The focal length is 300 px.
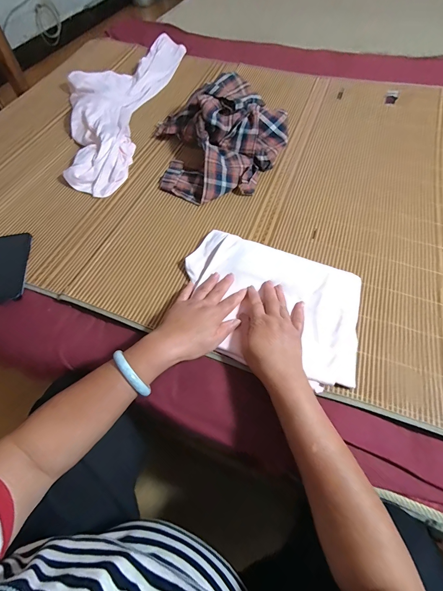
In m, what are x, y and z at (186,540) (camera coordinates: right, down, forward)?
(-0.044, 0.305, 0.380)

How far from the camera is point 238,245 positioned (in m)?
0.56

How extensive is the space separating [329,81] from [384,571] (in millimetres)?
1133

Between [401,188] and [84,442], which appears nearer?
[84,442]

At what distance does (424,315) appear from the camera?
0.52 meters

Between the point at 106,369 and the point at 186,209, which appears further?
the point at 186,209

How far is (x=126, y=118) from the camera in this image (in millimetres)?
792

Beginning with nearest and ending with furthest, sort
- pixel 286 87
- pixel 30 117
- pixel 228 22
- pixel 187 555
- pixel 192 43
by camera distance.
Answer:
pixel 187 555 < pixel 30 117 < pixel 286 87 < pixel 192 43 < pixel 228 22

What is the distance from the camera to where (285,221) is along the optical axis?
2.053 feet

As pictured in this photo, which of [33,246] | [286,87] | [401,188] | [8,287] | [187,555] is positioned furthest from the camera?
[286,87]

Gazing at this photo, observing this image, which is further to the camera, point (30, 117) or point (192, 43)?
point (192, 43)

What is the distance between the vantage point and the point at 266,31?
52.81 inches

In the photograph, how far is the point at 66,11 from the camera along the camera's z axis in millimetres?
1775

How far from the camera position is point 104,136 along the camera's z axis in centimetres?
66.0

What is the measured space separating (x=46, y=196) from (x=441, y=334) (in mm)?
823

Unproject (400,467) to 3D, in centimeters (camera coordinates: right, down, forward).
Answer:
(22.9, 21.9, 39.9)

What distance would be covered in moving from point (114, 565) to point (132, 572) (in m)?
0.02

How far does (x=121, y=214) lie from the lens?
24.41 inches

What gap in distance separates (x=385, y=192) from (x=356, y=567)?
677 mm

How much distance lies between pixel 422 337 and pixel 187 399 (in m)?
0.39

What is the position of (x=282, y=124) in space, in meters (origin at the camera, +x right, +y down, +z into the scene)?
(0.138, -0.390, 0.665)

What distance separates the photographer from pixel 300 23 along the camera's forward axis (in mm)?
1355

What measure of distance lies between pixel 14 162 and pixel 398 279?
898 mm
